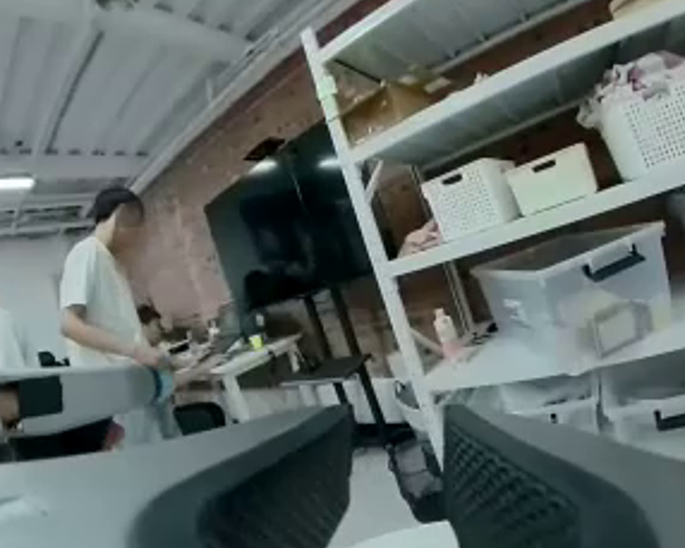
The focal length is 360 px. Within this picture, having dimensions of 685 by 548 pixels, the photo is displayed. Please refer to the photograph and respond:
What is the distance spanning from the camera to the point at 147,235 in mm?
3613

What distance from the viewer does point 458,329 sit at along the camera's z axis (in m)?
1.685

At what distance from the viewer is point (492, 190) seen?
3.275 feet

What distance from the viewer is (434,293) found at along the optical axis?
1.746 m

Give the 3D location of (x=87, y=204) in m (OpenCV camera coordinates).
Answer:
(-3.217, -0.796, 4.106)

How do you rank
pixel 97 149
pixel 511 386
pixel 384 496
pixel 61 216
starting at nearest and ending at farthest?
pixel 511 386
pixel 384 496
pixel 97 149
pixel 61 216

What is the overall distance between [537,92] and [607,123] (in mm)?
275

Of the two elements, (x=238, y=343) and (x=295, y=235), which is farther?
(x=238, y=343)

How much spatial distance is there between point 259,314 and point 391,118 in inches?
68.37

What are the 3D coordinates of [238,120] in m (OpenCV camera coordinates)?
(-0.775, -1.091, 2.470)

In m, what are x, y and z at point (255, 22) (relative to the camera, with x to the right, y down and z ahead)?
(-0.641, -1.685, 2.127)

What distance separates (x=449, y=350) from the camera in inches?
45.46

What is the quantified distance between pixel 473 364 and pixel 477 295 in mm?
564

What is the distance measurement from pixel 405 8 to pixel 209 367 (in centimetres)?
193.2

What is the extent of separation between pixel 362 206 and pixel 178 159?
250.6 centimetres

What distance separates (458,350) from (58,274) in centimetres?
526.4

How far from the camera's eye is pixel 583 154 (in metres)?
0.802

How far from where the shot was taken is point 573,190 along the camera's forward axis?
84.5 cm

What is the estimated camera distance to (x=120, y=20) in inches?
61.42

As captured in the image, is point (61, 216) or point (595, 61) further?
point (61, 216)

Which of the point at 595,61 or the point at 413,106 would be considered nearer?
the point at 595,61

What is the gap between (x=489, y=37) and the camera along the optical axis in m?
1.299

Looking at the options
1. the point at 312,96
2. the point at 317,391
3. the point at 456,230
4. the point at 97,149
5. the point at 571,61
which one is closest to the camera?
the point at 571,61
